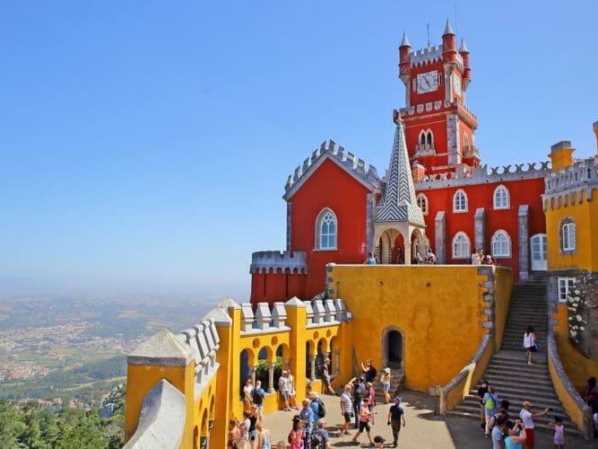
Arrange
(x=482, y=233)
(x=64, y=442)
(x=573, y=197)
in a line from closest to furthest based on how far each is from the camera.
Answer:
(x=573, y=197)
(x=482, y=233)
(x=64, y=442)

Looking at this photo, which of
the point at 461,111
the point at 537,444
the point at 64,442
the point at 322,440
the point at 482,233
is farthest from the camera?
the point at 64,442

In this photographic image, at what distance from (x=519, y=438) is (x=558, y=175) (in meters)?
11.9

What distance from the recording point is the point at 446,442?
1319cm

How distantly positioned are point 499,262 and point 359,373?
10816 millimetres

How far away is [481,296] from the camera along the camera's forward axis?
700 inches

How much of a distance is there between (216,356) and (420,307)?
30.2ft

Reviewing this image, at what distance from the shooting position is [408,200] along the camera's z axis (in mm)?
22849

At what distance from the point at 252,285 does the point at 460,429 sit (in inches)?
581

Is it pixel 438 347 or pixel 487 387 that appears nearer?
pixel 487 387

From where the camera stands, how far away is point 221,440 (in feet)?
39.1

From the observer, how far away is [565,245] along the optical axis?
60.4 ft

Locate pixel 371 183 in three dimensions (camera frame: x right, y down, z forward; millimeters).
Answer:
(3651, -2052, 24047)

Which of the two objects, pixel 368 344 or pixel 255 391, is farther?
pixel 368 344

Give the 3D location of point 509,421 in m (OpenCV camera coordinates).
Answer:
(5.48, 5.13, 12.52)

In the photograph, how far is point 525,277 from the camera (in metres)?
24.3

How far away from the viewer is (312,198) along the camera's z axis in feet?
84.5

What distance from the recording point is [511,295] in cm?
2135

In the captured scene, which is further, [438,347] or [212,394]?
[438,347]

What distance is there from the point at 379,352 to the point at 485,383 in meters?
4.63

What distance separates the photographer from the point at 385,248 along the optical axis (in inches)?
1001

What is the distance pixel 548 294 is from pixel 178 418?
16515mm

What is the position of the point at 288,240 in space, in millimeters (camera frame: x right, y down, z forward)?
(-609, 883, 26680)
